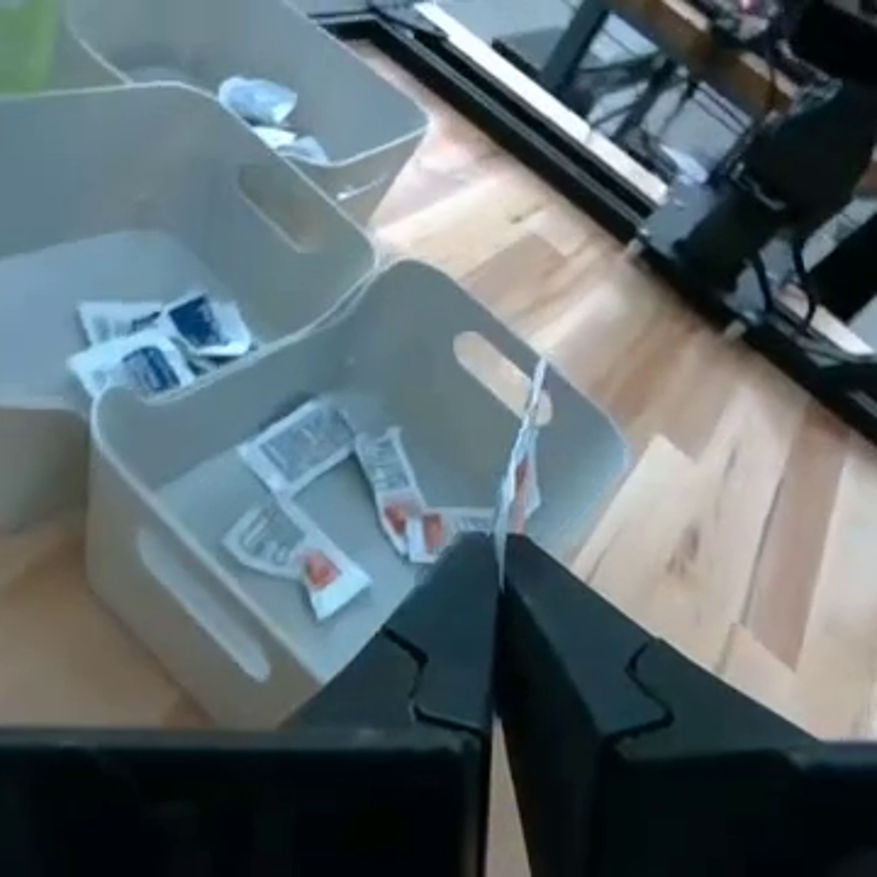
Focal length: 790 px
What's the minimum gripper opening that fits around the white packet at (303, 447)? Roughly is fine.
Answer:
3 centimeters.
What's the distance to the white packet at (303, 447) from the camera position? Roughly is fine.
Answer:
36 centimeters.
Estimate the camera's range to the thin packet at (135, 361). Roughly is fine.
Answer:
34 centimeters.
